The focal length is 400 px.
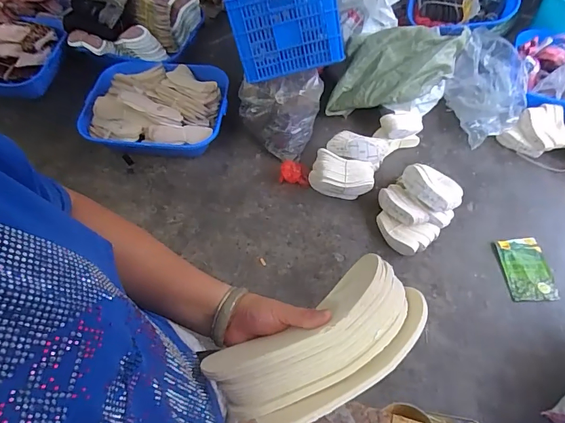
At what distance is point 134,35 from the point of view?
200.4 centimetres

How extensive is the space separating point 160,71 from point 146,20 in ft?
1.101

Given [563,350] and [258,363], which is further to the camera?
[563,350]

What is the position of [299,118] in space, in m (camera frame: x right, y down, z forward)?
(0.074, -0.411, 1.782)

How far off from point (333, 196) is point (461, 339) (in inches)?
28.60

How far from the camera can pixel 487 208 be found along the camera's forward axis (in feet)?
5.583

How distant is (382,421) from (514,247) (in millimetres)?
1236

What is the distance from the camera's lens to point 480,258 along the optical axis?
1.603 meters

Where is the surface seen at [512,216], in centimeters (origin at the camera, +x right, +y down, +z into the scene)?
(96.0, 2.1, 169.1)

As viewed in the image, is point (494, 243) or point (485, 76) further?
point (485, 76)

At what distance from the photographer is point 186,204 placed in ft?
5.790

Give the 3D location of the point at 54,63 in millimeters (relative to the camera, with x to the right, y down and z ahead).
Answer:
(-1212, -788, 2148)

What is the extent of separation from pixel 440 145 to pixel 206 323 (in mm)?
1741

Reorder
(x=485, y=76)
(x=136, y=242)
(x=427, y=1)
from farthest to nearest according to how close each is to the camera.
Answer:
(x=427, y=1) > (x=485, y=76) > (x=136, y=242)

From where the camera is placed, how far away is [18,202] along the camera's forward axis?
0.832ft

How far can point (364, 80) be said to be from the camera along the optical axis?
1.925 m

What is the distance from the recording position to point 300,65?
1.623m

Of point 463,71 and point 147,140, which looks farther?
point 463,71

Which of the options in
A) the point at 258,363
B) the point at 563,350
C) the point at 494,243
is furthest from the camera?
the point at 494,243

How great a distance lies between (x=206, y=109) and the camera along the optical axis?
1.848 m

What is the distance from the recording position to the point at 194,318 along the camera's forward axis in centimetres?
44.9

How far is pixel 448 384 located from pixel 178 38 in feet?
6.590

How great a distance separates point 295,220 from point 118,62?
4.074 feet
